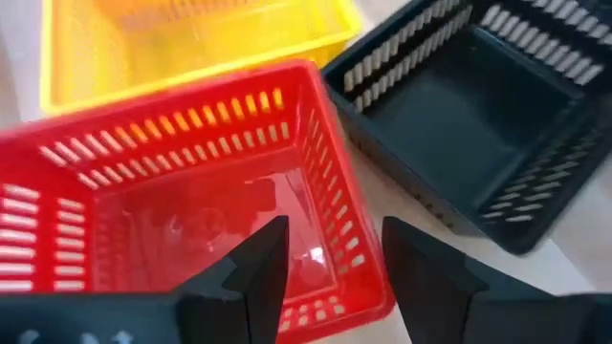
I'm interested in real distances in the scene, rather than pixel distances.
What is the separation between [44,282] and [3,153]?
0.06m

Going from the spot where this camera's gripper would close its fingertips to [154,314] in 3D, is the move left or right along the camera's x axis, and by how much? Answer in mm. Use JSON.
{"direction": "left", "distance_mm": 27}

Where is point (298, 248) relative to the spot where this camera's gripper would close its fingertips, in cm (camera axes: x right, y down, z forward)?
(-1.6, 2.4, 7.2)

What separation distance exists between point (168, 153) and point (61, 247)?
2.91 inches

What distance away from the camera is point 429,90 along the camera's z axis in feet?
0.74

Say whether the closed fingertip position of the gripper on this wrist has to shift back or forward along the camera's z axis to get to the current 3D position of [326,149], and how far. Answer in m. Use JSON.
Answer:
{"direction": "forward", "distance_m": 0.032}

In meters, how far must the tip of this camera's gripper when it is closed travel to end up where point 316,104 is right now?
0.06

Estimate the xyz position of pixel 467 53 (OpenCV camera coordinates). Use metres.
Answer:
(0.120, -0.093, 0.233)

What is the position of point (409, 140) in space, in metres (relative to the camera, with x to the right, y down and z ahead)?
(0.069, -0.024, 0.211)

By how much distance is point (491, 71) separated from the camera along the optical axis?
0.747 feet

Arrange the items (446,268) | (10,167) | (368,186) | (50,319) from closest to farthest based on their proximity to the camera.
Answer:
(50,319) < (446,268) < (10,167) < (368,186)

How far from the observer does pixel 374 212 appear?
19.6cm

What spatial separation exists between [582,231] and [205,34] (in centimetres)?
29.8

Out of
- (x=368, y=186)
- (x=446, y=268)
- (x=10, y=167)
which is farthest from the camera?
(x=368, y=186)

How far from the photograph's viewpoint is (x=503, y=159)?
0.675 ft

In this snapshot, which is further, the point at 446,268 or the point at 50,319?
the point at 446,268

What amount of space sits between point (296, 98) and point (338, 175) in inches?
2.12

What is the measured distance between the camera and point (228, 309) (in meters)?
0.05

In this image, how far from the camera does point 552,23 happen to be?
199 mm

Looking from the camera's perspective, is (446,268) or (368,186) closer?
(446,268)

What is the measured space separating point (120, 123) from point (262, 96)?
2.68 inches

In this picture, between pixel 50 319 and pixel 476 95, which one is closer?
pixel 50 319

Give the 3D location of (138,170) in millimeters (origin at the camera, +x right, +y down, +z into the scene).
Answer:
(-101, -3, 183)

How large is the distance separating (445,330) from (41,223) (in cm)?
18.8

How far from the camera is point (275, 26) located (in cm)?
24.4

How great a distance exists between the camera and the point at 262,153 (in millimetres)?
200

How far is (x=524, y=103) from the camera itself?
21.8 cm
